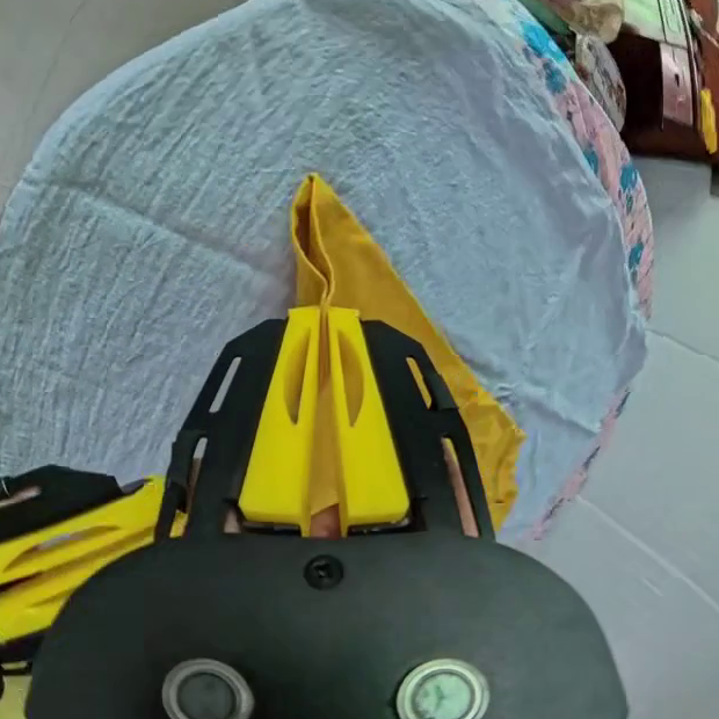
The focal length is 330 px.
please estimate depth for the spot at pixel 99,135

10.5 cm

What's the spatial distance between the spot at pixel 143,203 and the spot at pixel 313,126?

11.1 cm

Let me know the depth of the spot at pixel 143,203.

13.4 cm

